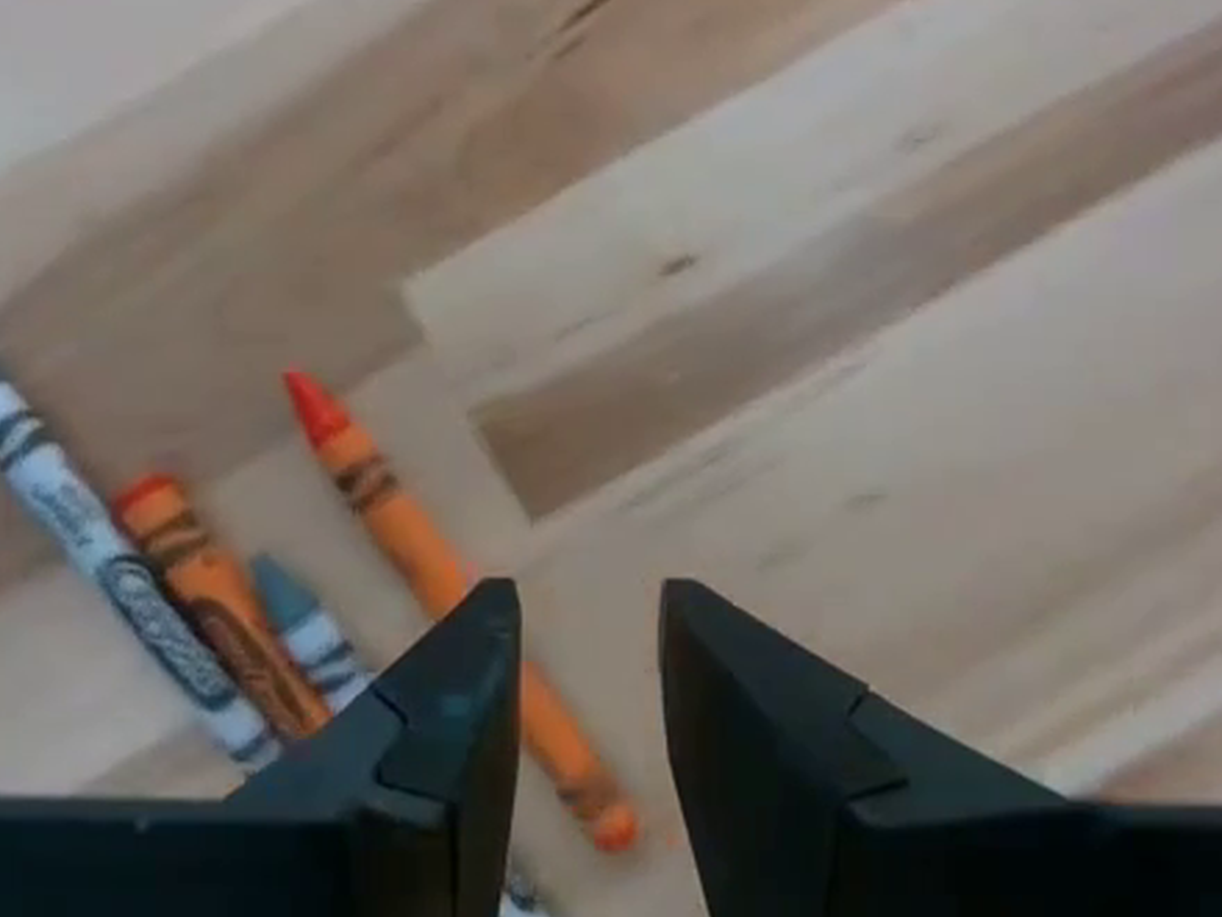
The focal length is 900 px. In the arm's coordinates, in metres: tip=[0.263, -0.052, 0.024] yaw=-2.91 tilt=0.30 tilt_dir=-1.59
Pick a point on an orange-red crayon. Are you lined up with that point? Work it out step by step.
Orange-red crayon: pixel (395, 521)
Spot straight below the gripper: (563, 574)
Gap right in the image ≈ -0.027 m
Gap up in the image ≈ 0.009 m
Image right, in the arm's axes = (cos(yaw), sin(yaw)) = (cos(-2.91), sin(-2.91)) = (-0.973, -0.230)
Image up, in the arm's axes = (-sin(yaw), cos(yaw)) = (0.230, -0.973)
Move = gap right × image right + gap up × image up = -0.027 × (-0.973, -0.230) + 0.009 × (0.230, -0.973) = (0.028, -0.003) m
New position = tip + move = (0.263, -0.052) + (0.028, -0.003) = (0.291, -0.055) m
Length of the move = √(0.028² + (-0.003)²) = 0.028 m
Lined up (within 0.02 m)? 0.028 ≥ 0.02, so no
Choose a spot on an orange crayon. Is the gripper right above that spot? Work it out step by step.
Orange crayon: pixel (206, 573)
Spot straight below the gripper: (563, 574)
Gap right in the image ≈ -0.056 m
Gap up in the image ≈ 0.002 m
Image right, in the arm's axes = (cos(yaw), sin(yaw)) = (cos(-2.91), sin(-2.91)) = (-0.973, -0.230)
Image up, in the arm's axes = (-sin(yaw), cos(yaw)) = (0.230, -0.973)
Move = gap right × image right + gap up × image up = -0.056 × (-0.973, -0.230) + 0.002 × (0.230, -0.973) = (0.055, 0.011) m
New position = tip + move = (0.263, -0.052) + (0.055, 0.011) = (0.318, -0.041) m
Length of the move = √(0.055² + 0.011²) = 0.056 m
Lined up (within 0.02 m)? 0.056 ≥ 0.02, so no
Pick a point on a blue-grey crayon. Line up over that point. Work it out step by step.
Blue-grey crayon: pixel (45, 479)
Spot straight below the gripper: (563, 574)
Gap right in the image ≈ -0.079 m
Gap up in the image ≈ 0.017 m
Image right, in the arm's axes = (cos(yaw), sin(yaw)) = (cos(-2.91), sin(-2.91)) = (-0.973, -0.230)
Image up, in the arm's axes = (-sin(yaw), cos(yaw)) = (0.230, -0.973)
Move = gap right × image right + gap up × image up = -0.079 × (-0.973, -0.230) + 0.017 × (0.230, -0.973) = (0.081, 0.002) m
New position = tip + move = (0.263, -0.052) + (0.081, 0.002) = (0.344, -0.050) m
Length of the move = √(0.081² + 0.002²) = 0.081 m
Lined up already (within 0.02 m)? 0.081 ≥ 0.02, so no
